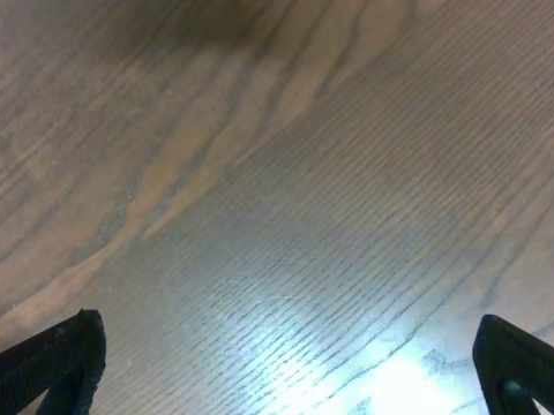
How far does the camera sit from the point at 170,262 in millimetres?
247

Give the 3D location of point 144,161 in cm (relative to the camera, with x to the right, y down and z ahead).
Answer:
(-8.3, -2.9, 23.9)

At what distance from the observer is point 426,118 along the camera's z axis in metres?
0.234

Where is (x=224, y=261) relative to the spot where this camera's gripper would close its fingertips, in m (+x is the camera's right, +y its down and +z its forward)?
(-0.037, 0.001, 0.152)

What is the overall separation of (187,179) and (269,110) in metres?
0.068

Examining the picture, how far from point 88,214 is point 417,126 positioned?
218 mm

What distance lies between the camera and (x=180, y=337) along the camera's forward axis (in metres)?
0.254

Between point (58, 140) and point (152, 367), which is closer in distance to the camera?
point (58, 140)

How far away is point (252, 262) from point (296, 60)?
0.429 ft

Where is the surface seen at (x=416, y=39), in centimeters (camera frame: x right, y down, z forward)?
(8.6, -10.4, 22.7)

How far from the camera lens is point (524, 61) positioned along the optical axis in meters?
0.228

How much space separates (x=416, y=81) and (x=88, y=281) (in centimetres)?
24.8

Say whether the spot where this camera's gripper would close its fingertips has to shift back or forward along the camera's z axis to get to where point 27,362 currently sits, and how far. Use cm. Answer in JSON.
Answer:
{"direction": "back", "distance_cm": 2.5}

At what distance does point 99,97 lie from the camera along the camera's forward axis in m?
0.233

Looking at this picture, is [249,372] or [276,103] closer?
[276,103]

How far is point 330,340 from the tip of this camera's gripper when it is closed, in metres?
0.172

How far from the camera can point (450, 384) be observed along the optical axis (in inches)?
10.18

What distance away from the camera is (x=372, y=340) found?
0.833 feet

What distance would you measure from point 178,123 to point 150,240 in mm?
77

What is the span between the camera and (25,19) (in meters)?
0.227

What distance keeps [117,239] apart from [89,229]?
0.061ft

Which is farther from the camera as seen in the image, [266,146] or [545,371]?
[266,146]

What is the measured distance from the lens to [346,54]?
0.751 ft

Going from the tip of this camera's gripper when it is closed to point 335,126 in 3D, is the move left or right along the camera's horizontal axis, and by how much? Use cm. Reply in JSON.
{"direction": "right", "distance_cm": 3.4}

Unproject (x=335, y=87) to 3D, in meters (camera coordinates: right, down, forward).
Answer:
(0.036, -0.075, 0.232)
